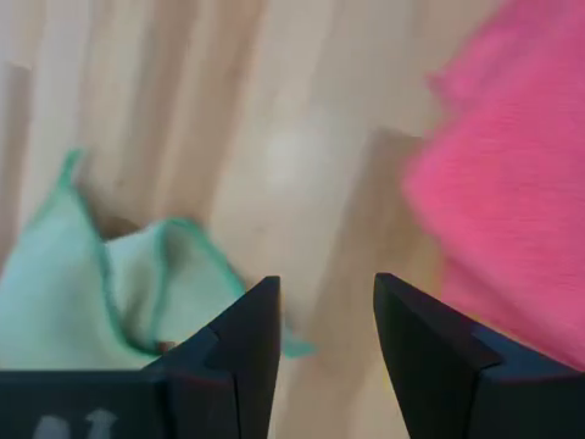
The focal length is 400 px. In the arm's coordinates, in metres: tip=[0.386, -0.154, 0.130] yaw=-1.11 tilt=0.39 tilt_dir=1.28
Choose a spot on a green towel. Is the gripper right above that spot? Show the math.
Green towel: at (92, 299)
Going straight down, the gripper lands at: (371, 235)
Offset right in the picture: about -0.194 m
Offset up in the picture: about -0.050 m
Picture right, in the arm's axes = (cos(yaw), sin(yaw)) = (cos(-1.11), sin(-1.11)) = (0.445, -0.896)
Picture up, in the arm's axes = (-sin(yaw), cos(yaw)) = (0.896, 0.445)
Move = offset right * picture right + offset up * picture up = -0.194 * (0.445, -0.896) + (-0.050) * (0.896, 0.445) = (-0.131, 0.152) m
Target = tip + move = (0.386, -0.154) + (-0.131, 0.152) = (0.255, -0.002) m
Length of the move = sqrt((-0.131)^2 + 0.152^2) = 0.201 m
Lined up (within 0.02 m)? 0.201 >= 0.02, so no
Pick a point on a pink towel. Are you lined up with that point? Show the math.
Pink towel: at (541, 181)
Going straight down, the gripper lands at: (371, 235)
Offset right in the picture: about 0.066 m
Offset up in the picture: about 0.031 m
Picture right, in the arm's axes = (cos(yaw), sin(yaw)) = (cos(-1.11), sin(-1.11)) = (0.445, -0.896)
Picture up, in the arm's axes = (-sin(yaw), cos(yaw)) = (0.896, 0.445)
Move = offset right * picture right + offset up * picture up = 0.066 * (0.445, -0.896) + 0.031 * (0.896, 0.445) = (0.057, -0.045) m
Target = tip + move = (0.386, -0.154) + (0.057, -0.045) = (0.443, -0.199) m
Length of the move = sqrt(0.057^2 + (-0.045)^2) = 0.073 m
Lined up (within 0.02 m)? 0.073 >= 0.02, so no
